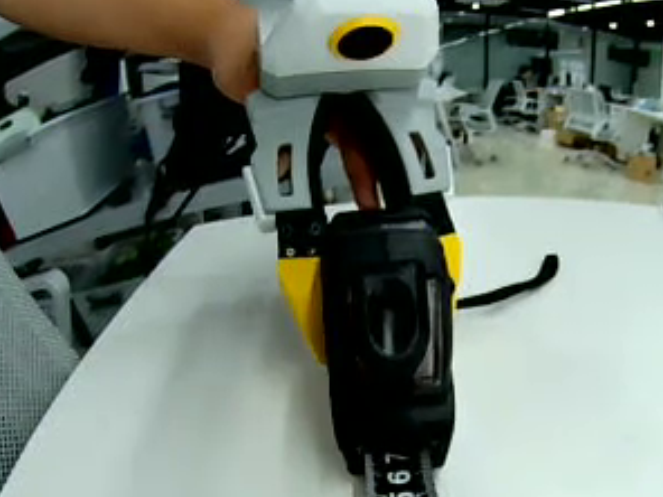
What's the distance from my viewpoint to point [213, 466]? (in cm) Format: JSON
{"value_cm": 17.9}

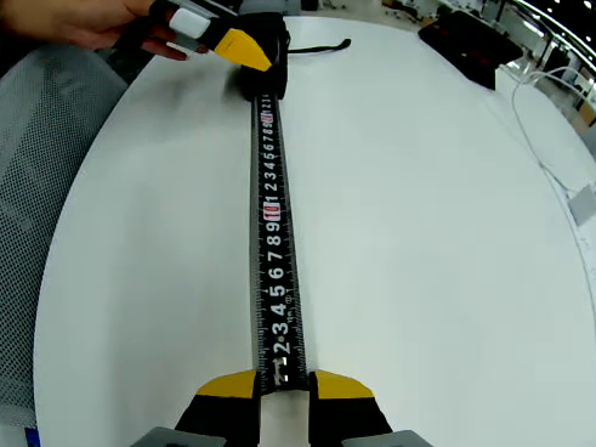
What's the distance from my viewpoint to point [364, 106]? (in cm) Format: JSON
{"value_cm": 24.0}

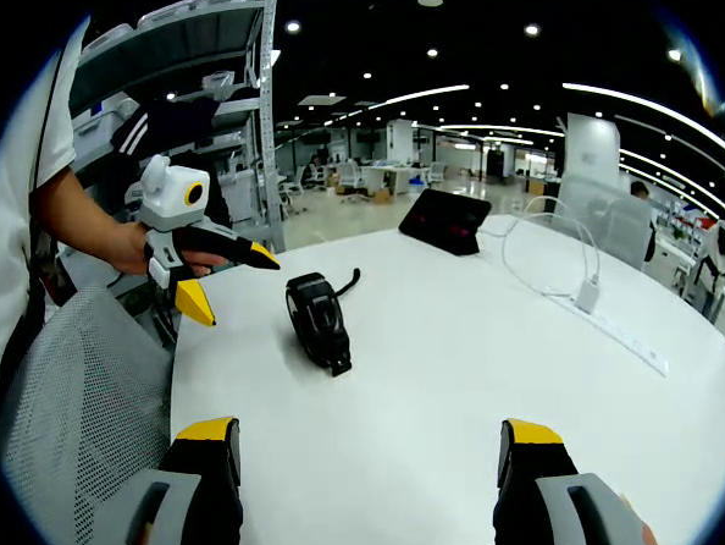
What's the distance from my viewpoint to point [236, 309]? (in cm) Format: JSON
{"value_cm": 37.2}

